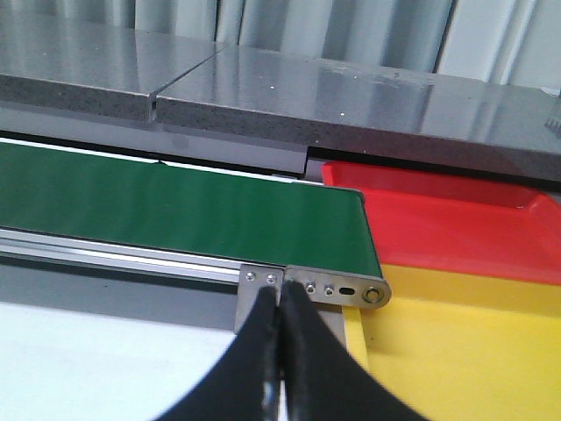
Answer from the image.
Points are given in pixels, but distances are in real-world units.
Any idea how far pixel x=549, y=84 is from pixel x=493, y=190?

0.721 meters

Can you tell me which is farther away, pixel x=102, y=139 or pixel x=549, y=84?

pixel x=549, y=84

I need the actual distance from pixel x=102, y=139 to pixel x=19, y=246, not the on-screen one.

0.346 meters

In three-dimensional space, how far apart are pixel x=386, y=310 and pixel x=181, y=283?

0.188 meters

